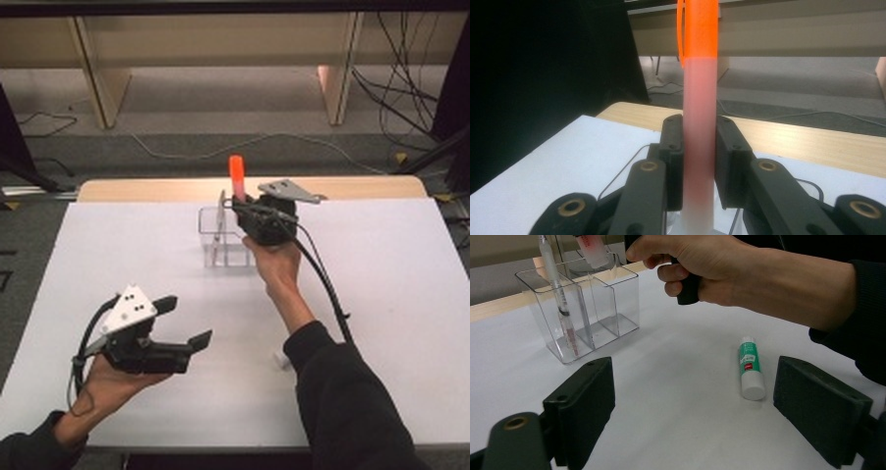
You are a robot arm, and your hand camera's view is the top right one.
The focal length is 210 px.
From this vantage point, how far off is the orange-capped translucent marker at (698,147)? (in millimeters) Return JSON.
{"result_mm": 89}

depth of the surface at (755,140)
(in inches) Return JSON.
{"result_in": 13.1}

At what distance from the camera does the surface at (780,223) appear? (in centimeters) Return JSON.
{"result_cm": 4.9}

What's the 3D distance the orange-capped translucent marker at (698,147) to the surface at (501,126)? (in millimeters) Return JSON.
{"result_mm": 957}

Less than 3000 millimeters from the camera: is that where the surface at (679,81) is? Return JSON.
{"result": true}

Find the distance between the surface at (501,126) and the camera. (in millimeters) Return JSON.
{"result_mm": 783}

